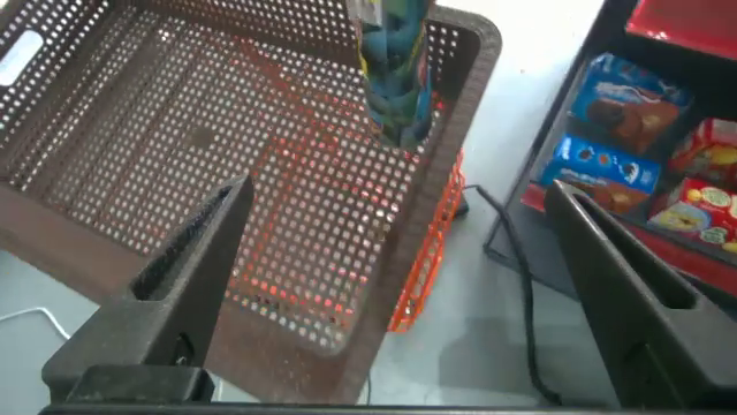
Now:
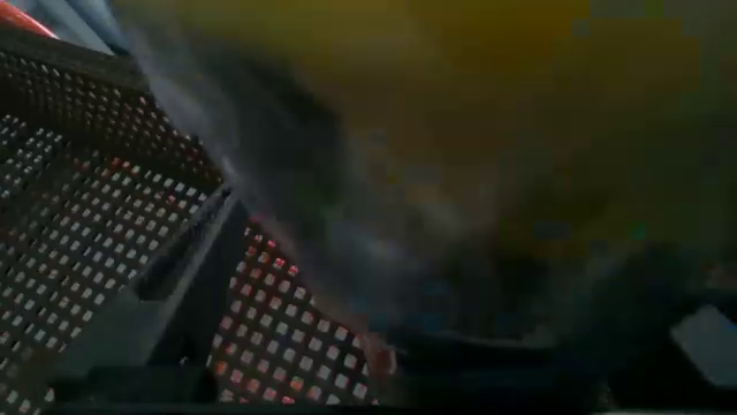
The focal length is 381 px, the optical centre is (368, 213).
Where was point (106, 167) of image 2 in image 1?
[207, 37]
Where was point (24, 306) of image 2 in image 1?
[176, 113]
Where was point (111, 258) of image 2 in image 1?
[221, 87]
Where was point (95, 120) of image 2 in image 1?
[202, 3]
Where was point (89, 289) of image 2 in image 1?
[211, 103]
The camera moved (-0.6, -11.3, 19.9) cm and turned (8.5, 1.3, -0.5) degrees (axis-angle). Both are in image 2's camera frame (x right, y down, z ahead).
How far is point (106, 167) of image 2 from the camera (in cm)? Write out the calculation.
In image 1: (207, 37)
Lens distortion: small
With the camera's turn undone = (207, 37) rotated by (-8.5, -1.3, 0.5) degrees = (207, 99)
Parallax in x = 207 - 106 = 101 px
Pixels from centre = 207 - 368 = -161 px
Depth = (focal length * move right - pixels from centre * move ahead) / parallax = (381 * (-0.6) - (-161) * 19.9) / 101 = (-228.6 - (-3203.9)) / 101 = 2975.3 / 101 = 29.5 cm
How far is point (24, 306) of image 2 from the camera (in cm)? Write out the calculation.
In image 1: (176, 113)
Lens distortion: small
With the camera's turn undone = (176, 113) rotated by (-8.5, -1.3, 0.5) degrees = (171, 169)
Parallax in x = 171 - 24 = 147 px
Pixels from centre = 171 - 368 = -197 px
Depth = (focal length * move right - pixels from centre * move ahead) / parallax = (381 * (-0.6) - (-197) * 19.9) / 147 = (-228.6 - (-3920.3)) / 147 = 3691.7 / 147 = 25.1 cm
